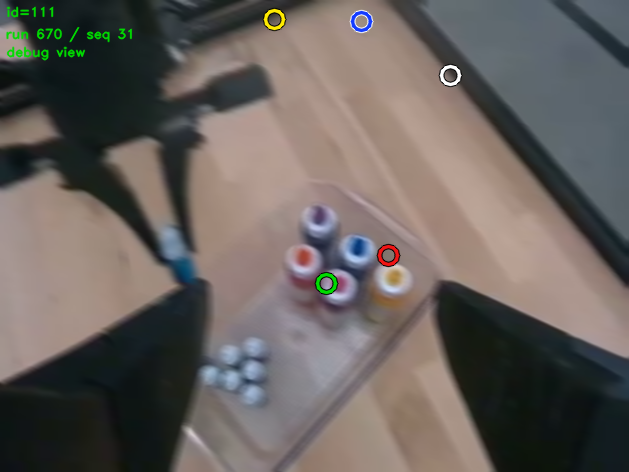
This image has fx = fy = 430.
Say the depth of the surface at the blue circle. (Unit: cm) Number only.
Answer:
62.0
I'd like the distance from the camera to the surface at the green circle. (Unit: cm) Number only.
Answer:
37.2
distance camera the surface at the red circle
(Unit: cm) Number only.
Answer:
47.3
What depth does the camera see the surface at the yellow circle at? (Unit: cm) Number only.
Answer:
62.7
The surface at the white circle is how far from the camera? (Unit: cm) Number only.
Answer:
57.4
